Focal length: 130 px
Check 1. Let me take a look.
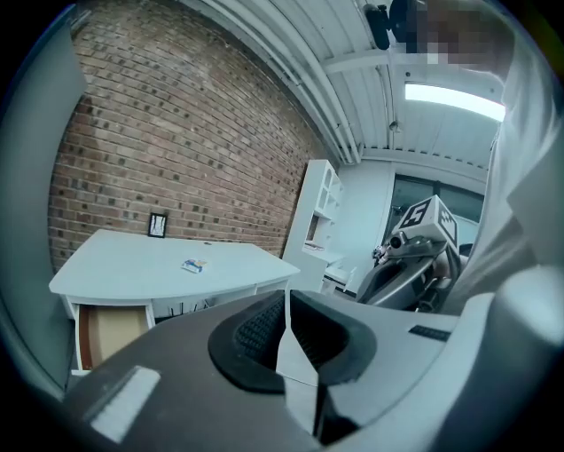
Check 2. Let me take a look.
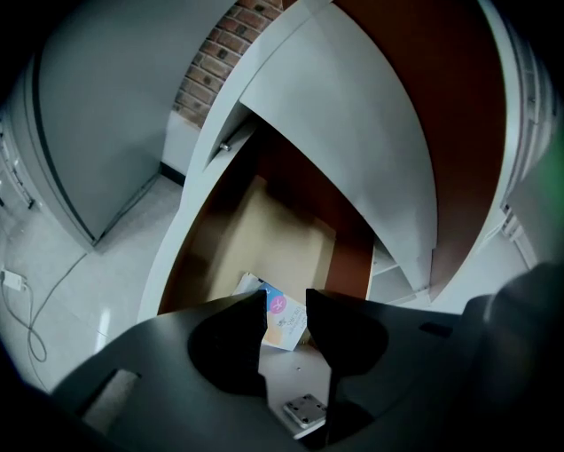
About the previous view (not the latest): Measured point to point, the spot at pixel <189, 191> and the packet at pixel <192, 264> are 57 centimeters apart.
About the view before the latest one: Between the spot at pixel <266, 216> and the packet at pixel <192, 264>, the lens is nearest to the packet at pixel <192, 264>.
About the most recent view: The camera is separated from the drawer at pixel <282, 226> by 24 centimeters.
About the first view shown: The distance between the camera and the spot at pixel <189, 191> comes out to 84 centimeters.
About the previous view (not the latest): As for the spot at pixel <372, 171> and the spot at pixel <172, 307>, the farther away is the spot at pixel <372, 171>.
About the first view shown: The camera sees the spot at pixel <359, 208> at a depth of 238 centimeters.
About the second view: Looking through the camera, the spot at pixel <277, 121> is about 8 centimeters away.
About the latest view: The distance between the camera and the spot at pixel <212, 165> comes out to 9 centimeters.
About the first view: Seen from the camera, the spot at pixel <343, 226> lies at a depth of 249 centimeters.
